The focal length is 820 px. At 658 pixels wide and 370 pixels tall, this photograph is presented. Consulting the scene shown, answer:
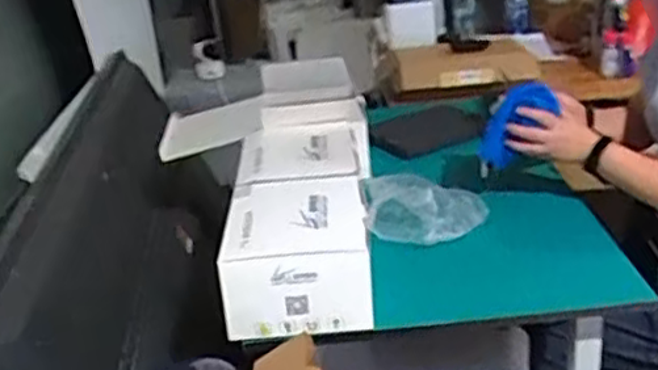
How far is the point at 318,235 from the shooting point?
110.7 centimetres

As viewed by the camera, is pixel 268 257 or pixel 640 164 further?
pixel 640 164

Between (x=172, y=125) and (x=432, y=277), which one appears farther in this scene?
(x=172, y=125)

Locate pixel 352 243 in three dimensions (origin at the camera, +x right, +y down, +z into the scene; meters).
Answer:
(0.032, 0.078, 1.093)

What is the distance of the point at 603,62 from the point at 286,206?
1174 mm

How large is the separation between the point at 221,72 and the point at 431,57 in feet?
1.851

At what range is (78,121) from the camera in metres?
1.532

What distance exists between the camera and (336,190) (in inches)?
48.36

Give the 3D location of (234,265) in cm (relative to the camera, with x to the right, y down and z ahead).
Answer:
(-12.2, 10.4, 105.7)

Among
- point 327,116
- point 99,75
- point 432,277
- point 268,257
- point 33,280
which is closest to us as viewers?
point 268,257

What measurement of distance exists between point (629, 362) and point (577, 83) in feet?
2.821

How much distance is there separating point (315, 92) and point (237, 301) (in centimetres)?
62.8

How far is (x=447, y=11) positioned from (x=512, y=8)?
7.48 inches

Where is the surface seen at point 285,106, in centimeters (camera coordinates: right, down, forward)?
(-7.9, -14.3, 150.3)

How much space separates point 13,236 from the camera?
1237 mm

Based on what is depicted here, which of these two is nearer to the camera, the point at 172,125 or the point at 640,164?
the point at 640,164

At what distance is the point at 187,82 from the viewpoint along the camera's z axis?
2.086 metres

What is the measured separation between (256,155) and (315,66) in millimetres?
413

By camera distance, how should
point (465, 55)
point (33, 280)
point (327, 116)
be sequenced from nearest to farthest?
point (33, 280) < point (327, 116) < point (465, 55)

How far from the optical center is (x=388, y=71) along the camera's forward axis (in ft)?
6.606

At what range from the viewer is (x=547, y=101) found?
1.334 metres

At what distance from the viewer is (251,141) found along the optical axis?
137.2 centimetres

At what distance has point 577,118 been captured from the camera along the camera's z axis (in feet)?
4.542
